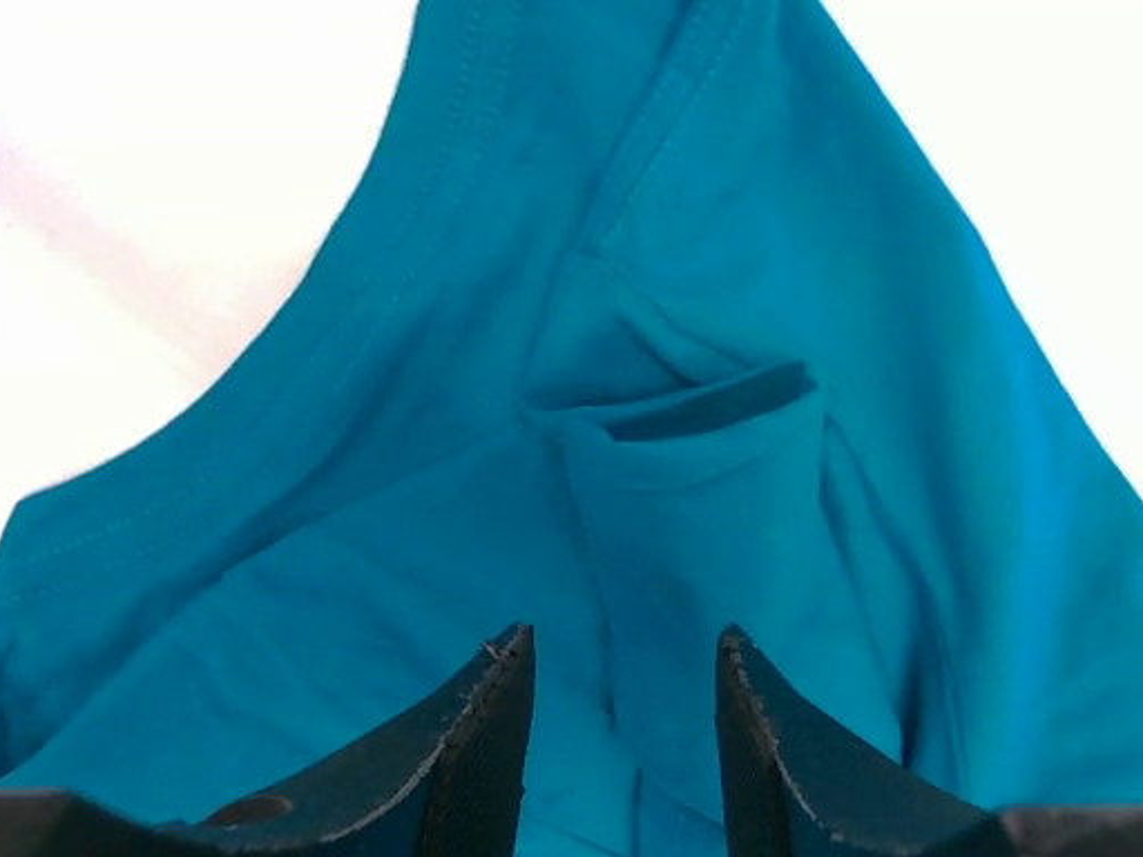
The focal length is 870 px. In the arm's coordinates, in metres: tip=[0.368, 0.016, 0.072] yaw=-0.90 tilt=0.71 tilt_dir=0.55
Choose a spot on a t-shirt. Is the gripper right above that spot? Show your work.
T-shirt: pixel (646, 358)
Where the gripper would land: (600, 613)
Error right in the picture ≈ 0.010 m
Error up in the picture ≈ 0.058 m
Picture right, in the arm's axes = (cos(yaw), sin(yaw)) = (cos(-0.90), sin(-0.90)) = (0.622, -0.783)
Picture up, in the arm's axes = (-sin(yaw), cos(yaw)) = (0.783, 0.622)
Move = error right × picture right + error up × picture up = 0.010 × (0.622, -0.783) + 0.058 × (0.783, 0.622) = (0.052, 0.028) m
Goal = tip + move = (0.368, 0.016) + (0.052, 0.028) = (0.420, 0.044) m
Distance to move = √(0.052² + 0.028²) = 0.059 m
Lined up (within 0.02 m)? 0.059 ≥ 0.02, so no
